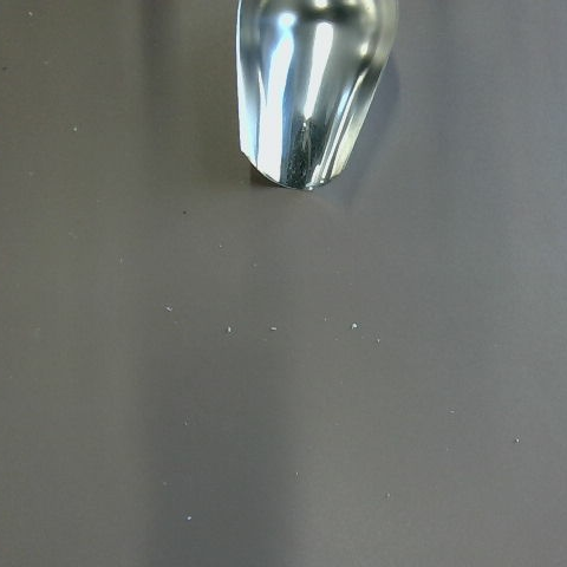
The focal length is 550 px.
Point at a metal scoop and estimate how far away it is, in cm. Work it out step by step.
Position in the image: (307, 82)
Edges: (238, 95), (375, 95)
Size in pixels = 375 - 238 = 137 px
Physical size ≈ 8.3 cm
Depth = focal length * physical size / size in pixels = 550 * 8.3 / 137 = 33.3 cm
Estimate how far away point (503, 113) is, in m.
0.349
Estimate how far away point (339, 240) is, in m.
0.351
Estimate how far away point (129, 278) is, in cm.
35.9
